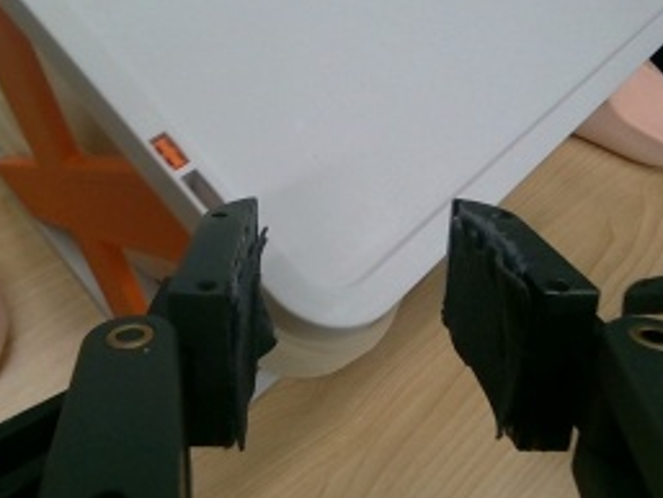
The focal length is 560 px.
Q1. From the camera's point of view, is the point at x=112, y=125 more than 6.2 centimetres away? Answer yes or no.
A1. yes

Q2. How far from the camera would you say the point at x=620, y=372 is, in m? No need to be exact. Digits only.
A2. 0.07

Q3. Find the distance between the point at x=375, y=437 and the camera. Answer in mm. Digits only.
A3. 299

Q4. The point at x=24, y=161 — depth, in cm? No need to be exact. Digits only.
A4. 23

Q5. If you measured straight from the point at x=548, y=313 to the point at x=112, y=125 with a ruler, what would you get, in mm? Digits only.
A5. 108

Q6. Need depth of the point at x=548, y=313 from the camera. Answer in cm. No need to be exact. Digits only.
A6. 7

